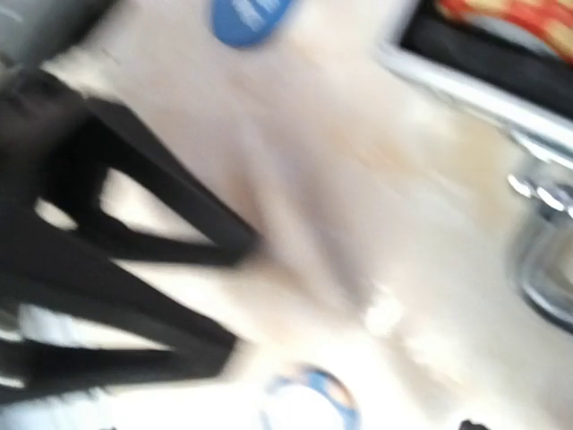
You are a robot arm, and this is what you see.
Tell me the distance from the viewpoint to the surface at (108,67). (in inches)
9.2 inches.
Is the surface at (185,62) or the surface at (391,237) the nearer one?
The surface at (391,237).
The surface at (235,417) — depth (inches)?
6.7 inches.
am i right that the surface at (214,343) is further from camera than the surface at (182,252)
Nope.
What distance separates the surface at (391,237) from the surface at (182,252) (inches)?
3.0 inches.
